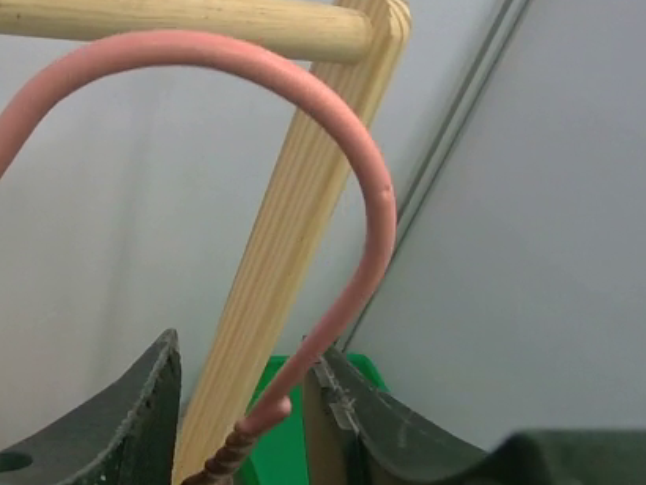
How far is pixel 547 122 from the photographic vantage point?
0.769 meters

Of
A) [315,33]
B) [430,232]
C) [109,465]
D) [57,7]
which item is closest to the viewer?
[109,465]

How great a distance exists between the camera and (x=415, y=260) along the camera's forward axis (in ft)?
3.021

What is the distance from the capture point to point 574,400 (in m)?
0.798

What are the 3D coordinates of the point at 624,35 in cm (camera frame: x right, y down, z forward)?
(32.0, -22.1, 70.2)

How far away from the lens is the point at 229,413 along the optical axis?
1.519 ft

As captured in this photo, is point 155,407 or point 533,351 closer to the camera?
point 155,407

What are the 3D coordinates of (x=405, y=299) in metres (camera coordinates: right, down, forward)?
(0.122, 0.087, 0.944)

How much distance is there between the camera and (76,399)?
0.652 metres

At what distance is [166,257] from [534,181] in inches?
18.09

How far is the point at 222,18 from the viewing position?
0.852ft

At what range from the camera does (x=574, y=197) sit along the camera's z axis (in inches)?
30.00

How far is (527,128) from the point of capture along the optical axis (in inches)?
30.94

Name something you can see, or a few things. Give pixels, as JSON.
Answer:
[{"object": "hanger", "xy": [308, 92]}]

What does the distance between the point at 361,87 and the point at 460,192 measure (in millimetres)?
548

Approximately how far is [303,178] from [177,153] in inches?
8.44

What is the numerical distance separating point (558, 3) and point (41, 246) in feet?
2.035

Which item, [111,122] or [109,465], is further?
[111,122]
